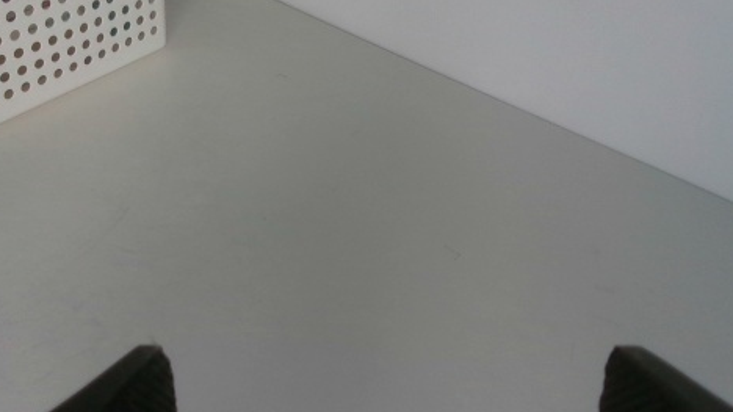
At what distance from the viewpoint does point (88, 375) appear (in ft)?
1.372

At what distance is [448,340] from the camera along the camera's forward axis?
46.1cm

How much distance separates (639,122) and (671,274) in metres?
0.155

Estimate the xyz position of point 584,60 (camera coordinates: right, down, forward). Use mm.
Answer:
(190, -127, 621)

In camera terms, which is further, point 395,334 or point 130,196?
point 130,196

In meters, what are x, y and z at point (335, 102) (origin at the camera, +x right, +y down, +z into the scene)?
(-0.029, -0.097, 0.666)

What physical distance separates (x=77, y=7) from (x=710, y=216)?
552 millimetres

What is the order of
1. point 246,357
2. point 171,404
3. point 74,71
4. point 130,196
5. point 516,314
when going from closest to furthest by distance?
1. point 171,404
2. point 246,357
3. point 516,314
4. point 130,196
5. point 74,71

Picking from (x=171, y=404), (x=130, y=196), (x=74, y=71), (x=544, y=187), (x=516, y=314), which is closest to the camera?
(x=171, y=404)

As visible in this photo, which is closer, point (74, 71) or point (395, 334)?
point (395, 334)

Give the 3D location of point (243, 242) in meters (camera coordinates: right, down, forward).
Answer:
(-0.090, 0.026, 0.515)

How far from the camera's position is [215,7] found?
2.596 ft

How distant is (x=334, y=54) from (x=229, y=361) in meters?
0.396

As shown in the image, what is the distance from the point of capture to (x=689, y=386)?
0.101 meters

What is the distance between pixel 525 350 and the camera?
1.509 feet

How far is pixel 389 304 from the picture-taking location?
0.480 meters

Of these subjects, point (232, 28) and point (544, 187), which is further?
point (232, 28)

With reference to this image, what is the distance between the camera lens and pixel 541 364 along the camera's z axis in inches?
17.80

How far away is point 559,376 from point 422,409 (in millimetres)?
92

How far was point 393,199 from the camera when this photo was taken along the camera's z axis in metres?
0.564

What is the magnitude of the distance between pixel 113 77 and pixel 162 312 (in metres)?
0.296

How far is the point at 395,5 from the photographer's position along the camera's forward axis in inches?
28.30

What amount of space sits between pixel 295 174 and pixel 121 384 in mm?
483
